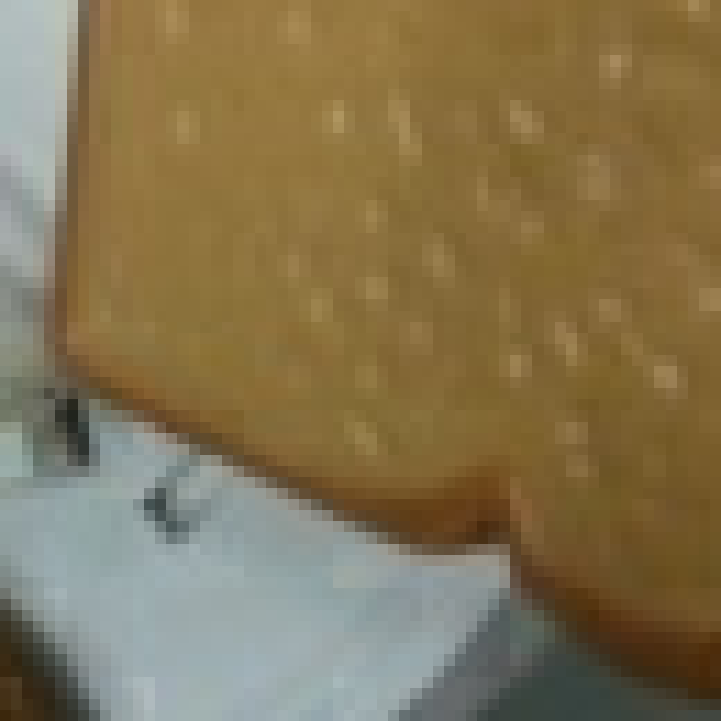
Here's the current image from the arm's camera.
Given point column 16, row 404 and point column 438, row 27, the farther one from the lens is point column 16, row 404.
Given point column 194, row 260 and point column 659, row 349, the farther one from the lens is point column 194, row 260.
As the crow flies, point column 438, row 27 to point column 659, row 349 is 3 cm.
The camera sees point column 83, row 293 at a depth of 16 cm.
